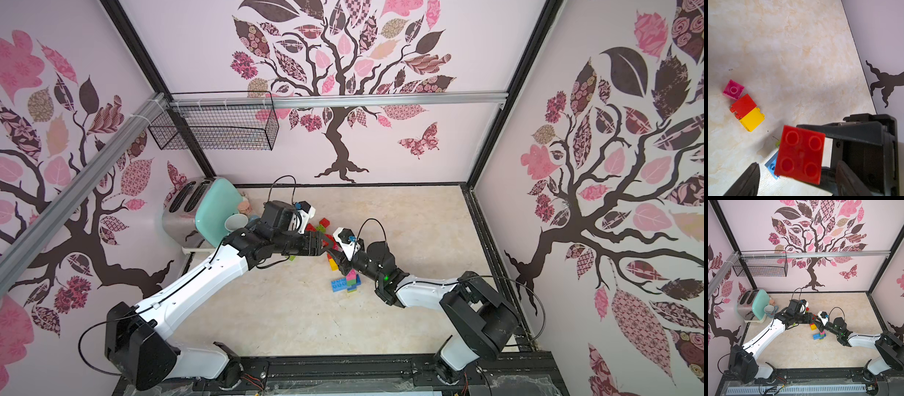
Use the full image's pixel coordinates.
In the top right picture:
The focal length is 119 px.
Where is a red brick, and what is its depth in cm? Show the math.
Pixel: (800, 154)
Endpoints: (778, 150), (822, 159)
Apparent span = √((822 - 778)² + (159 - 150)²) = 45 px
Actual span ≈ 3.1 cm
Depth = focal length × actual span / apparent span = 119 × 3.1 / 45 = 8.2 cm
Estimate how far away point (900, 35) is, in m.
0.514
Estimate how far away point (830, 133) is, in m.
0.108
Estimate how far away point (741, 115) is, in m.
0.239
